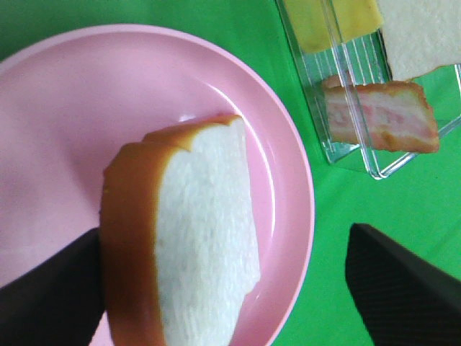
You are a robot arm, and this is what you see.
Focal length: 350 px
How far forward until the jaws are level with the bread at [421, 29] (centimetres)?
Roughly 19.5 cm.

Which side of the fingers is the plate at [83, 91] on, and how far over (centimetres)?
Left: 7.3 cm.

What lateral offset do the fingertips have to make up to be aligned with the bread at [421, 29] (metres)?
Right: 0.154 m.

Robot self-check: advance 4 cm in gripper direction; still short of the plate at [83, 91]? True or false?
True.

